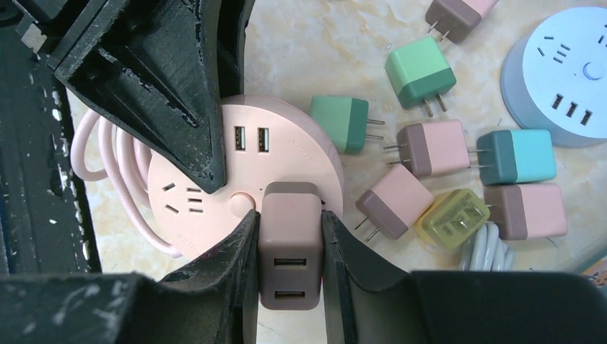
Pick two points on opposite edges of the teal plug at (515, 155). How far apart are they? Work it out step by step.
Physical size ≈ 4.1 cm
Edges: (514, 130), (518, 182)
Size in the image = √((518 − 514)² + (182 − 130)²) = 52 px
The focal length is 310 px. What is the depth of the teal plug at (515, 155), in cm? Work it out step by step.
Depth = focal length × physical size / size in the image = 310 × 4.1 / 52 = 24.4 cm
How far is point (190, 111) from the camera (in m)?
0.138
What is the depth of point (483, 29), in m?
0.275
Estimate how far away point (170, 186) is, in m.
0.168
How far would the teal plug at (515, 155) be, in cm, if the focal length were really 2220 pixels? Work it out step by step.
Depth = focal length × physical size / size in the image = 2220 × 4.1 / 52 = 175.0 cm
